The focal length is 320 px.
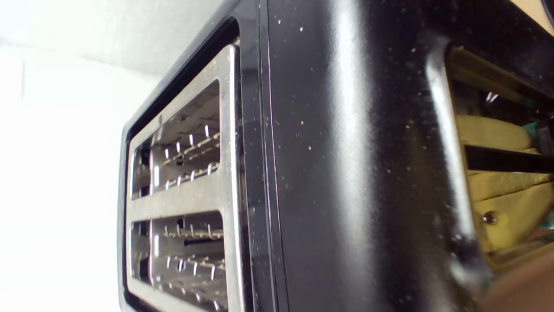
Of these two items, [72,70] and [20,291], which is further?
[72,70]

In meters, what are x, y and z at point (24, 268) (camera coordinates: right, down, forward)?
(-0.222, 0.097, 0.293)

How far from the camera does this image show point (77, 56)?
1.314ft

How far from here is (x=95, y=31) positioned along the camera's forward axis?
1.220 feet

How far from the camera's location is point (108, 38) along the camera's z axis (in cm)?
38.4

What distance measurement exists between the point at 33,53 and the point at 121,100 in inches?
4.20

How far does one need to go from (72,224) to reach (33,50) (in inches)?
8.35

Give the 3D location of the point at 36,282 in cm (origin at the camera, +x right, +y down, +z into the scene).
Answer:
(-21.2, 10.9, 29.3)

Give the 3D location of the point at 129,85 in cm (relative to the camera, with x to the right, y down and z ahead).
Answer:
(-18.5, -10.4, 43.4)

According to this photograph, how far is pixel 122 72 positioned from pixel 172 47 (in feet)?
0.26

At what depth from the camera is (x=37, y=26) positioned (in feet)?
1.14

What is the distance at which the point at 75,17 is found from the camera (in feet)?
1.14

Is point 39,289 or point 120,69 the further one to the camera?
point 120,69

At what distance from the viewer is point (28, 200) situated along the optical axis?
316 millimetres

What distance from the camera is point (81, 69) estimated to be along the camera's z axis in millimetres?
403

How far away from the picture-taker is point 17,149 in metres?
0.33

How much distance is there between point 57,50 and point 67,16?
5.9 cm

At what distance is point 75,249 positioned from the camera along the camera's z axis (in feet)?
1.06

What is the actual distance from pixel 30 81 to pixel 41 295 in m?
0.23

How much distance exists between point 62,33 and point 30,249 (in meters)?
0.24
